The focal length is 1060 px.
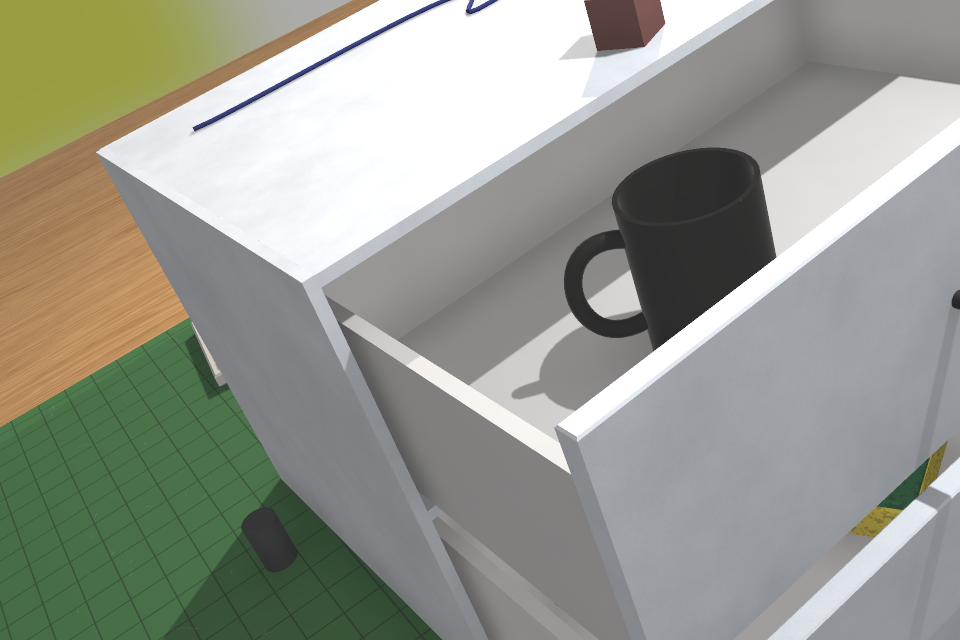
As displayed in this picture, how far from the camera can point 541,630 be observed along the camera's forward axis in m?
0.52

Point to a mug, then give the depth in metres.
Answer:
(681,250), 0.515 metres

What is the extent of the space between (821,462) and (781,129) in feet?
1.27

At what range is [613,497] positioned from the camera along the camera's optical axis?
0.36 meters

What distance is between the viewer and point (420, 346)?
668 millimetres

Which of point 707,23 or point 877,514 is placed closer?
point 707,23

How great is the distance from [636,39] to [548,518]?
0.27m

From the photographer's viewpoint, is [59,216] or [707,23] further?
[59,216]

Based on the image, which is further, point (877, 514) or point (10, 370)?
point (10, 370)

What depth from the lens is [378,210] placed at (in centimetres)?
50.0

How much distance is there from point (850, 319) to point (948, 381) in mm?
87

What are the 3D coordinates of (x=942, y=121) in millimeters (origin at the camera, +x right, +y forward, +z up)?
(300, 691, 129)

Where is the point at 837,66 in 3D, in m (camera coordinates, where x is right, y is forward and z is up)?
(0.269, 0.801, 0.191)

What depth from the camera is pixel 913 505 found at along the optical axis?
1.523ft

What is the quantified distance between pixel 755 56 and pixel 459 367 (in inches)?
13.65

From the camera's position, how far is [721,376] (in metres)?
0.37

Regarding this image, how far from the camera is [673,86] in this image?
751 mm

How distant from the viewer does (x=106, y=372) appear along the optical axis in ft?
3.65
